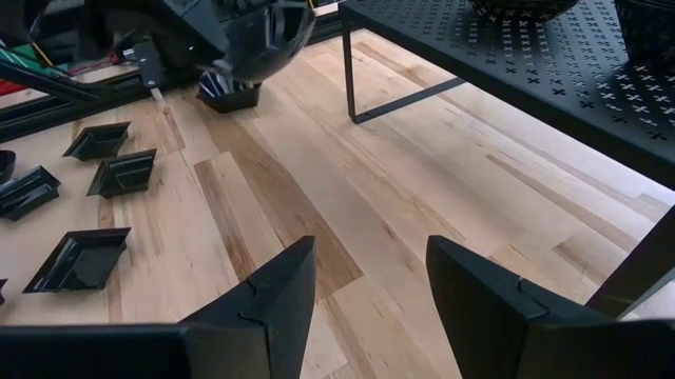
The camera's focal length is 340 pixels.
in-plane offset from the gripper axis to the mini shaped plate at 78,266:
9.6 in to the left, 4.3 in down.
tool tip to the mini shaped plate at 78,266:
12.2 in.
